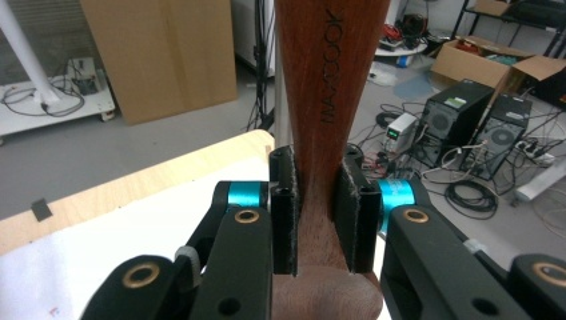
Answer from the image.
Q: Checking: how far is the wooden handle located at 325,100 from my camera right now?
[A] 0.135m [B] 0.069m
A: B
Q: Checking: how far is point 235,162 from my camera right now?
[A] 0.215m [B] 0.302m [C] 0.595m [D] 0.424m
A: C
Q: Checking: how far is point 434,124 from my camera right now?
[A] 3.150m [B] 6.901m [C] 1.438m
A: C
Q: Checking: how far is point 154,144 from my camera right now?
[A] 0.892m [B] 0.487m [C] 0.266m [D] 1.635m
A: D
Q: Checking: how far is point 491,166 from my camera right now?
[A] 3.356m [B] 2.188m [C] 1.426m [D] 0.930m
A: C
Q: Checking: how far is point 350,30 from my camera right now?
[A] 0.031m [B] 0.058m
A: B
